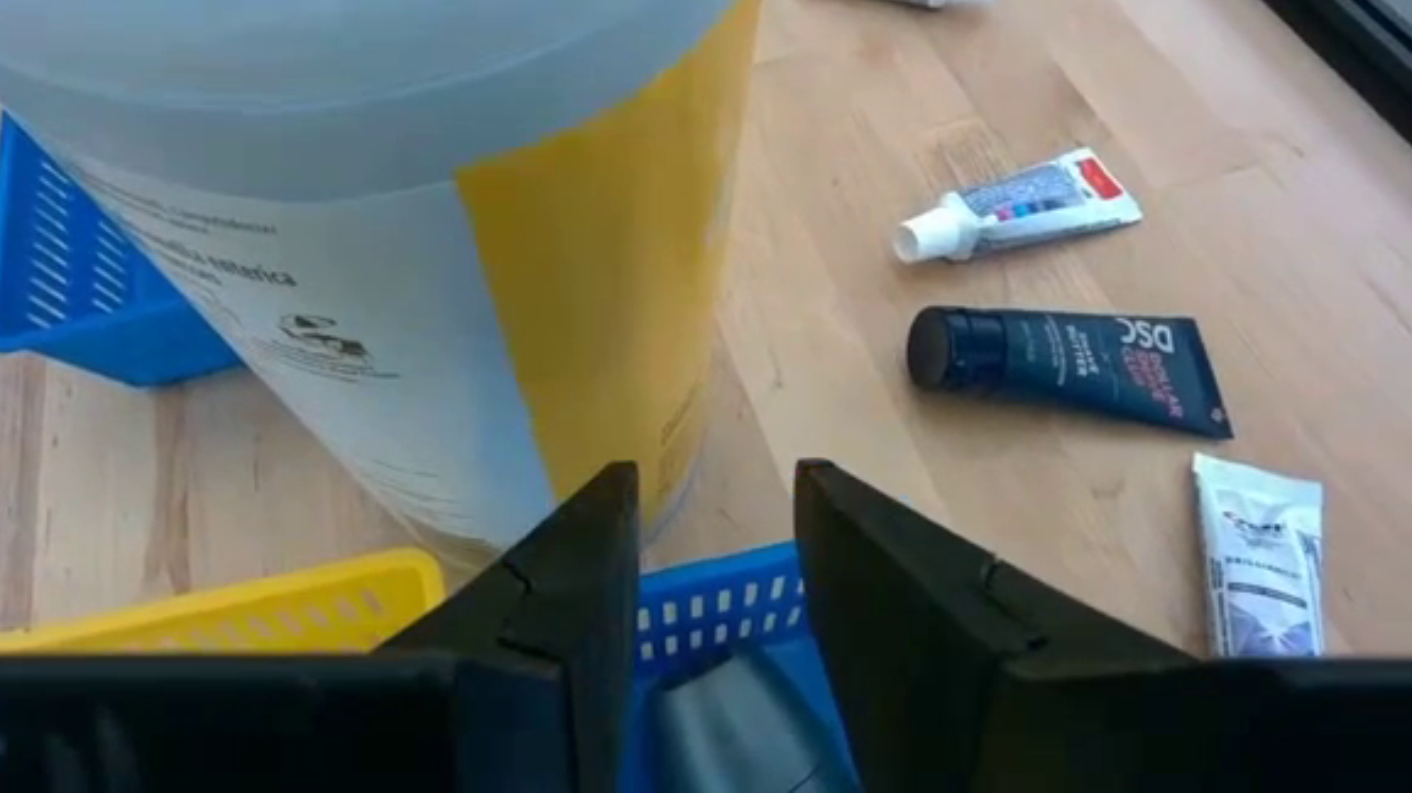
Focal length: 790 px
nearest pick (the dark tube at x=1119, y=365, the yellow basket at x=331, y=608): yellow basket
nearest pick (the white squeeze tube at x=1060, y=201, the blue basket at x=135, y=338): blue basket
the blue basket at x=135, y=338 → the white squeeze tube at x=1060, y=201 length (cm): 31.8
